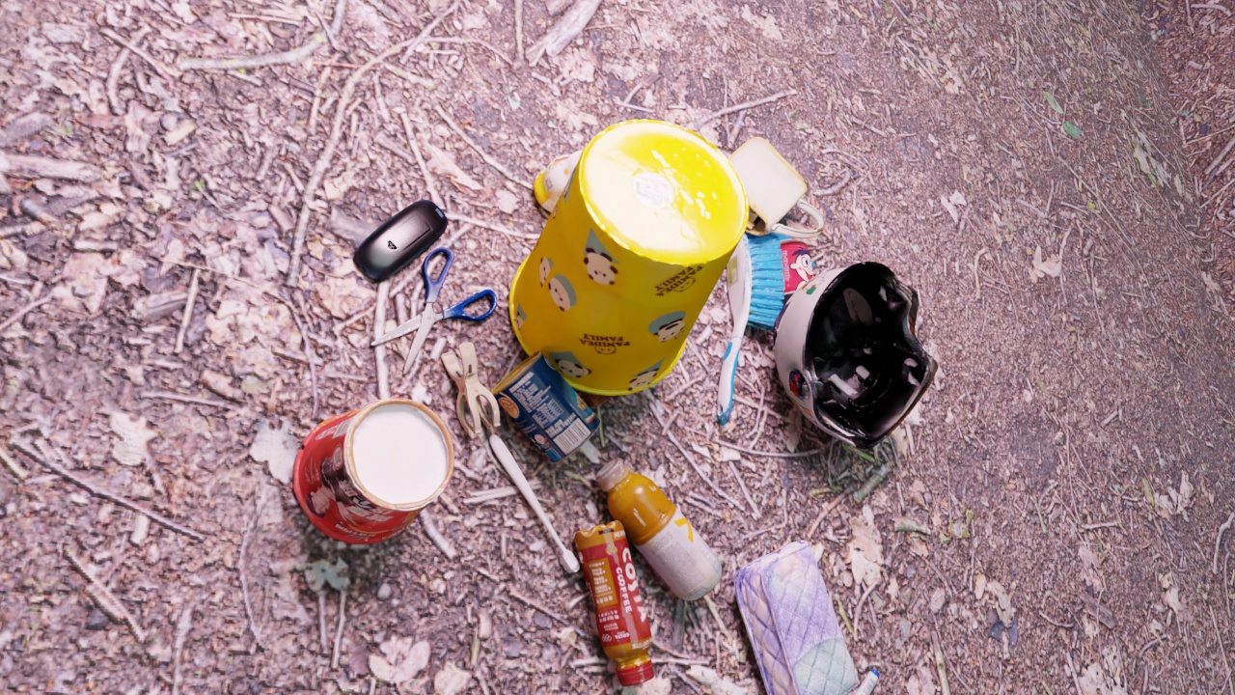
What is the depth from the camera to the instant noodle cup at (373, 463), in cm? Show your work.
Opposite edges: (293, 471), (453, 471)
True size parallel to the image plane ≈ 15.5 cm
Size in the image = 453 - 293 = 160 px
Focal length ≈ 890 px
Distance from the camera = focal length · true size / size in the image = 890 · 15.5 / 160 = 86.2 cm
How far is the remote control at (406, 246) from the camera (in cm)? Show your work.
Opposite edges: (359, 271), (441, 208)
True size parallel to the image plane ≈ 11.7 cm
Size in the image = √((441 - 359)² + (271 - 208)²) = 103 px
Distance from the camera = focal length · true size / size in the image = 890 · 11.7 / 103 = 101.1 cm
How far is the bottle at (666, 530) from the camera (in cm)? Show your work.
Opposite edges: (604, 466), (710, 592)
True size parallel to the image plane ≈ 19.5 cm
Size in the image = √((710 - 604)² + (592 - 466)²) = 165 px
Distance from the camera = focal length · true size / size in the image = 890 · 19.5 / 165 = 105.2 cm
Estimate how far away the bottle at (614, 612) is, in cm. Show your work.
Opposite edges: (596, 525), (637, 685)
True size parallel to the image plane ≈ 18.5 cm
Size in the image = √((637 - 596)² + (685 - 525)²) = 165 px
Distance from the camera = focal length · true size / size in the image = 890 · 18.5 / 165 = 99.8 cm
